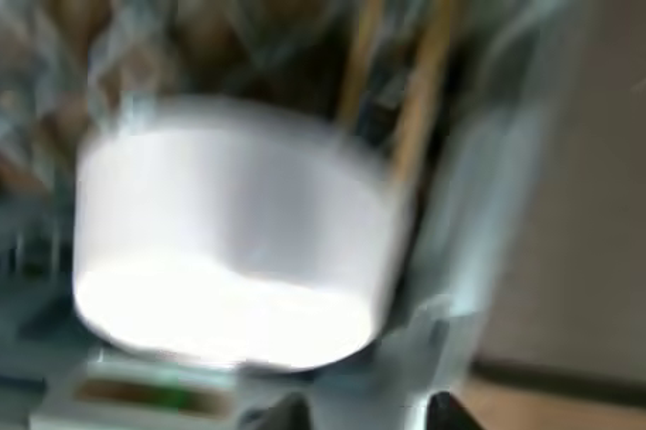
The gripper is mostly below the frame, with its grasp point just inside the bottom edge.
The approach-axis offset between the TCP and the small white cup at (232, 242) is 3.9 cm.
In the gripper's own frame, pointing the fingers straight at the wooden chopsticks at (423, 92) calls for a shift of 2.6 cm to the right and 4.9 cm up.
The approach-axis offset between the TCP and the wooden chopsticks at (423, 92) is 13.3 cm.
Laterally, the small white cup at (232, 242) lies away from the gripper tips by 3.3 cm to the left.
